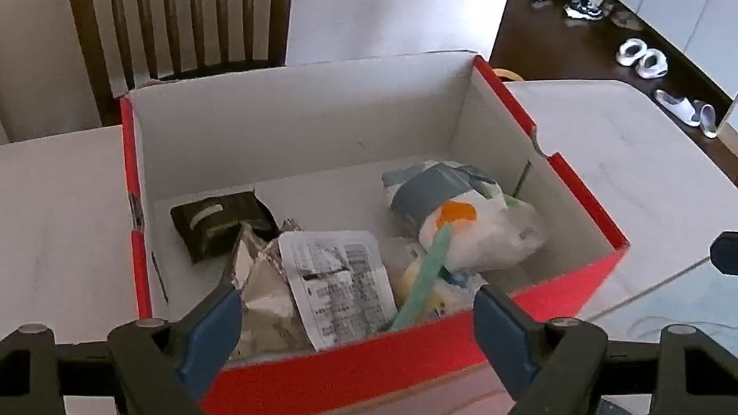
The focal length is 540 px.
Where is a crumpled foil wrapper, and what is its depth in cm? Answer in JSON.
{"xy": [261, 299], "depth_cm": 32.2}
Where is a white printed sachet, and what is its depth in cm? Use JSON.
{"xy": [339, 288], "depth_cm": 32.8}
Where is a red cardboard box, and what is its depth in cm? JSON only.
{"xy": [364, 378], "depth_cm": 27.6}
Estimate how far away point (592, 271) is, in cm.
28.9
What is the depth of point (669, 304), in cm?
39.5
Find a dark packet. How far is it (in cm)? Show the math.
Location: (221, 221)
Endpoints: (180, 237), (268, 208)
Size in pixels = √((268 − 180)² + (237 − 208)²) = 93 px
Real size ≈ 6.9 cm
Distance from the camera = focal length × real size ÷ size in pixels = 540 × 6.9 ÷ 93 = 40.1 cm
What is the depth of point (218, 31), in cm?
105.8
